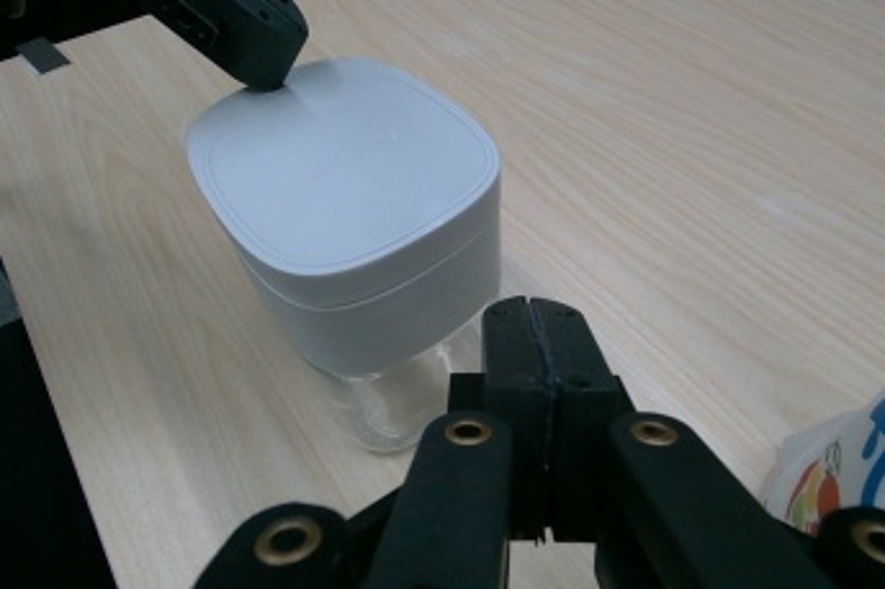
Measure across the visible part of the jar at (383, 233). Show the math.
Physical size ≈ 6.9 cm
Edges: (264, 299), (497, 172)
Size in pixels = √((497 - 264)² + (299 - 172)²) = 265 px
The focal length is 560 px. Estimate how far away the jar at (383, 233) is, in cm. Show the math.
Distance from the camera = focal length × physical size / size in pixels = 560 × 6.9 / 265 = 14.6 cm
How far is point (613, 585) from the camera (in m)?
0.072
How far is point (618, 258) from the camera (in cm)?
27.8
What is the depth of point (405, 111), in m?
0.162
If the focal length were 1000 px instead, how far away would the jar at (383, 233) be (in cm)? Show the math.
Distance from the camera = focal length × physical size / size in pixels = 1000 × 6.9 / 265 = 26.0 cm
